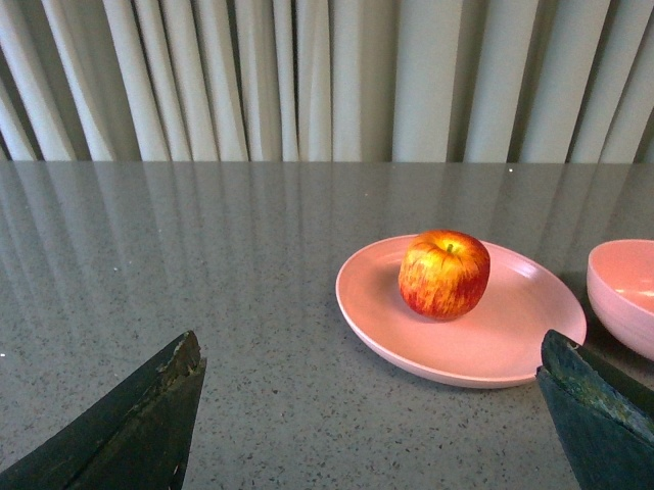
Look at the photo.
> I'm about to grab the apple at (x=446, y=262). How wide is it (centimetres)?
6.6
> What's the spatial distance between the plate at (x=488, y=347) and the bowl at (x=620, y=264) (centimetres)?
15.6
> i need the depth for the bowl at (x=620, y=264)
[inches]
14.1
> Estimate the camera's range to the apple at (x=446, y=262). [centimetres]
30.2
